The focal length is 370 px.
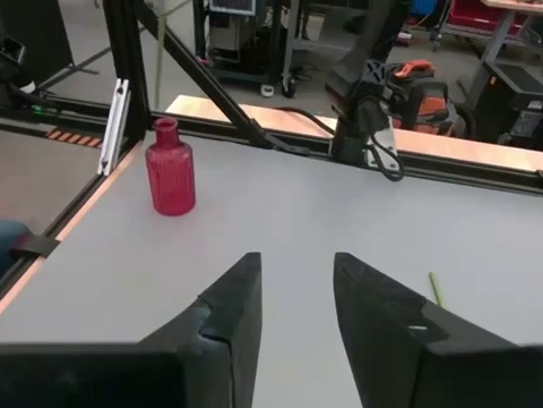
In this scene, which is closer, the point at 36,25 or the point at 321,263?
the point at 321,263

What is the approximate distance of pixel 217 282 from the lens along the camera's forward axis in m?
0.083

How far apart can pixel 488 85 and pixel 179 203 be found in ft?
7.278

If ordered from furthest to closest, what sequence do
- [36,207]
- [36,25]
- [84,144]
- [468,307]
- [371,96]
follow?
1. [36,25]
2. [84,144]
3. [36,207]
4. [371,96]
5. [468,307]

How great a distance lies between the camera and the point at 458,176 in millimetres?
605

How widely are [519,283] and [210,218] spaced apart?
1.314 feet

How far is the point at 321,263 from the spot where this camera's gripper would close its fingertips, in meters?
0.350

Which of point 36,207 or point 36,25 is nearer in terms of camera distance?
point 36,207

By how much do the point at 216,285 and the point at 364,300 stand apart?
3.3 cm

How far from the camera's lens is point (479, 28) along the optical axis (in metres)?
3.597

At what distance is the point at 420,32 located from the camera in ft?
13.144

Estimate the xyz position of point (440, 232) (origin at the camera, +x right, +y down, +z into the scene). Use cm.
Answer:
(23.3, 4.0, 50.8)

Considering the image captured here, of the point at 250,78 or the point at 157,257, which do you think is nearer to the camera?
the point at 157,257

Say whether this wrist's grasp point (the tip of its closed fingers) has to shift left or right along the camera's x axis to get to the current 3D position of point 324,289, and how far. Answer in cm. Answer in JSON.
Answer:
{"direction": "right", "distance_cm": 5.2}

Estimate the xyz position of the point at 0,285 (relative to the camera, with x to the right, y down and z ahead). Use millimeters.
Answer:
(-301, 90, 396)

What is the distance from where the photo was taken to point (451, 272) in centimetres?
45.8

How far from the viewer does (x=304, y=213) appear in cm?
51.4

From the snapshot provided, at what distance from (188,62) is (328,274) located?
1.188 ft

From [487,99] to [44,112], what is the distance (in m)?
2.230

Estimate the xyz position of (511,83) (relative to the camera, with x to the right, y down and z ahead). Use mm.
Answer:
(1260, -632, 1930)

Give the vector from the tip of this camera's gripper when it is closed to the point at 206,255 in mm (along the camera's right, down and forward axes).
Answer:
(-89, 44, 339)

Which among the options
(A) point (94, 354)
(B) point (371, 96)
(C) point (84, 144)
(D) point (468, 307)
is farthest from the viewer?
(C) point (84, 144)

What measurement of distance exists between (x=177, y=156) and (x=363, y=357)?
40.4cm

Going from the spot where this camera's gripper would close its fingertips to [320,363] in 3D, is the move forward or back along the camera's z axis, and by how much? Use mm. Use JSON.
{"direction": "forward", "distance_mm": 248}

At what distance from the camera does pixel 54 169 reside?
1.874 m

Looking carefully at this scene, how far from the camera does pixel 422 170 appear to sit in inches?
23.79

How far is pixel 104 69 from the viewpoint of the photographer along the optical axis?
2.841m
